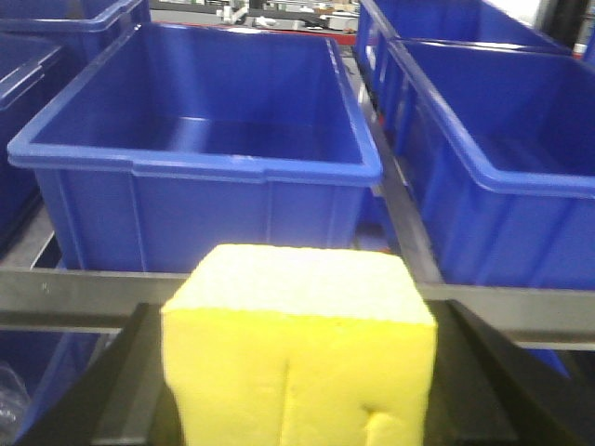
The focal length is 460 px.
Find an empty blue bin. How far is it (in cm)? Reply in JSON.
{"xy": [196, 163], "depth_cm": 43.7}
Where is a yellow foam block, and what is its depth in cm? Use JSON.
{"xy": [297, 357], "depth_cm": 8.1}
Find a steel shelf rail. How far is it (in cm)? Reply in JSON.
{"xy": [56, 297], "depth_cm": 52.4}
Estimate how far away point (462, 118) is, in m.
0.915
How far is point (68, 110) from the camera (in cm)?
52.4
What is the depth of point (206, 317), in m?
0.079
